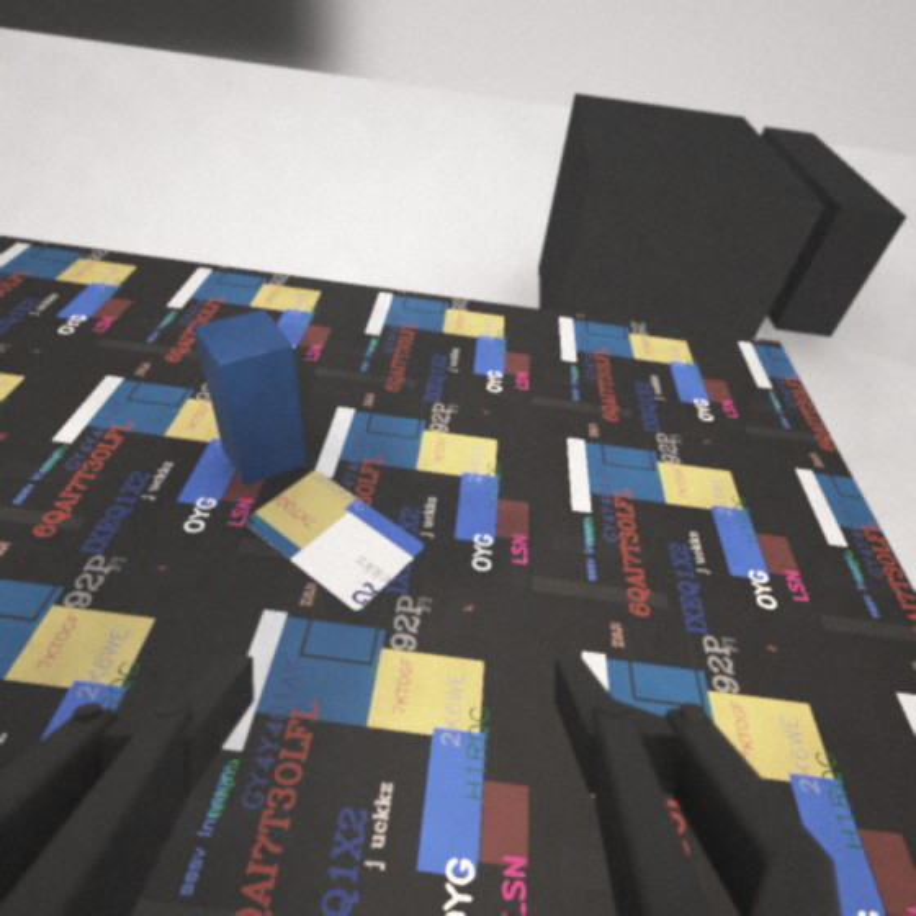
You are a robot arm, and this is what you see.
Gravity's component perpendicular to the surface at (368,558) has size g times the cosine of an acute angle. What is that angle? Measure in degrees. Around 0°.
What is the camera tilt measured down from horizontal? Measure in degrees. Around 44°.
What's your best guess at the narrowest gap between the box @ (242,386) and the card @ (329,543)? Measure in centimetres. Around 0.8 cm.
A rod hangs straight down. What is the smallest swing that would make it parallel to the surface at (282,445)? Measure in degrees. Around 0°.
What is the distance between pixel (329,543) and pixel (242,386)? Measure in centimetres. Around 9.4 cm.
